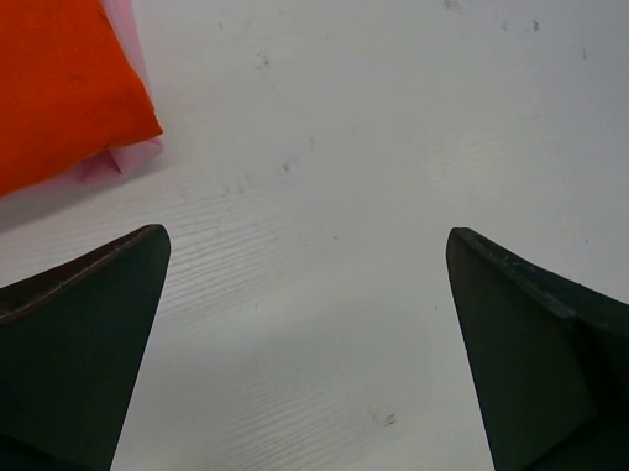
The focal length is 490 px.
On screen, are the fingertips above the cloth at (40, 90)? no
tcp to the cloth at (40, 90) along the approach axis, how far 109 millimetres
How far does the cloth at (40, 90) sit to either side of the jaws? left 141 millimetres
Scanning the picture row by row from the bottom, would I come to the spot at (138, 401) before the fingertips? yes
